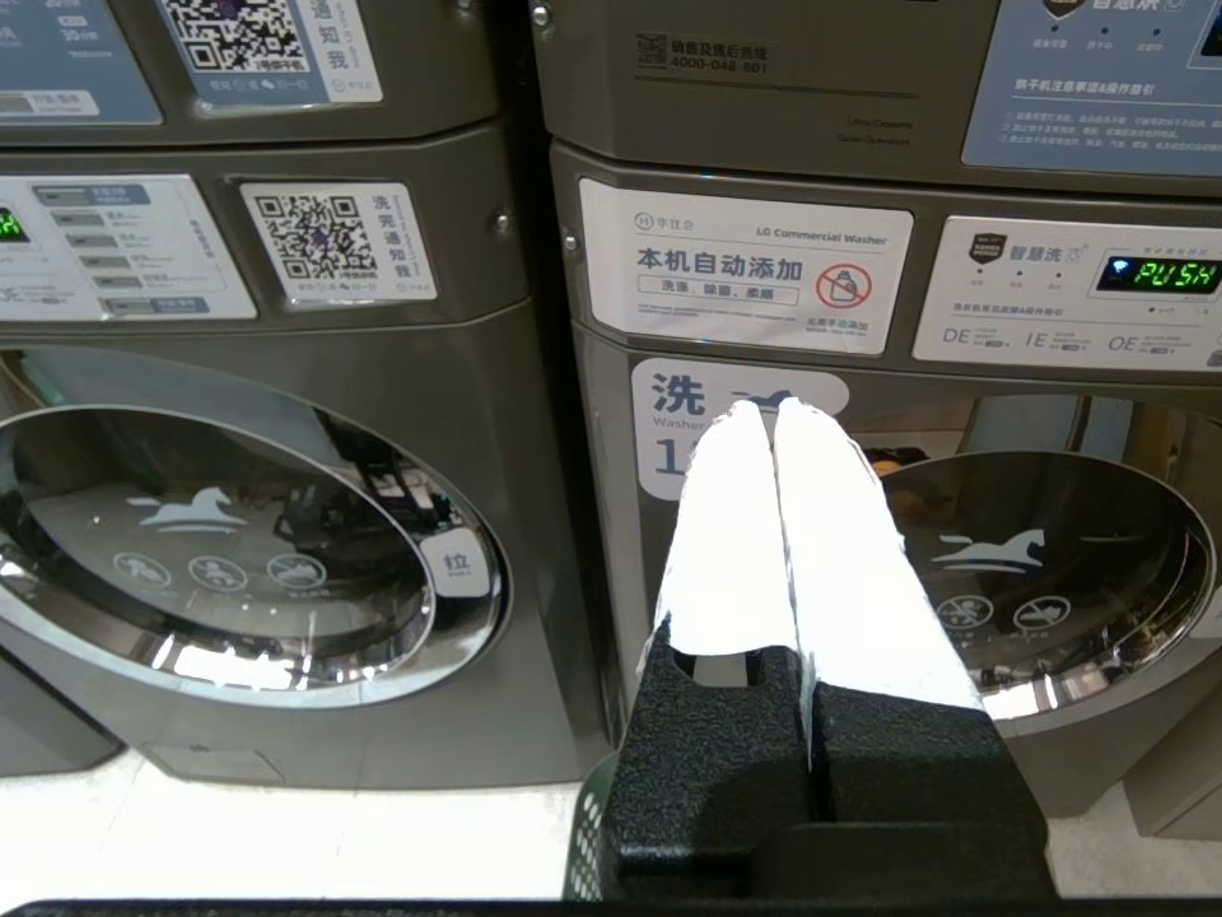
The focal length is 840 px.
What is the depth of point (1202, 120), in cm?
40.9
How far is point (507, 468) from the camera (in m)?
0.699
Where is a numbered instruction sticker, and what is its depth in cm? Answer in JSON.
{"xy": [713, 269], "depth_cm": 50.3}
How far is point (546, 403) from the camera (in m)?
0.670
